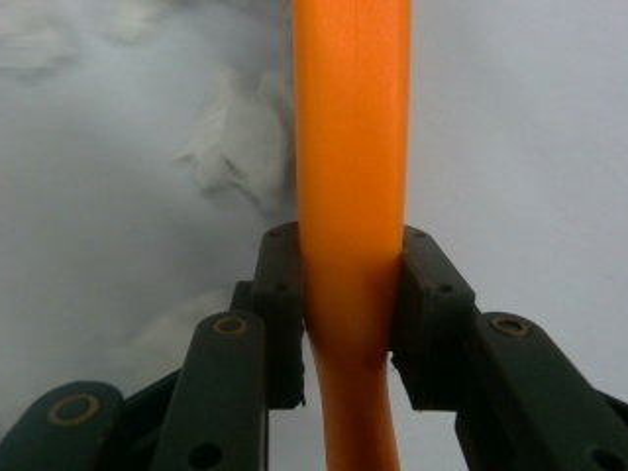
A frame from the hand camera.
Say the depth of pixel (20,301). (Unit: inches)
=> about 5.5 in
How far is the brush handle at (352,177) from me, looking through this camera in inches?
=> about 3.2 in
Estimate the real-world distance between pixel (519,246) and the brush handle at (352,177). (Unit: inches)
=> about 4.5 in
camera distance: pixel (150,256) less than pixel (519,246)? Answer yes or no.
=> yes
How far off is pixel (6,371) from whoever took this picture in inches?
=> about 5.6 in
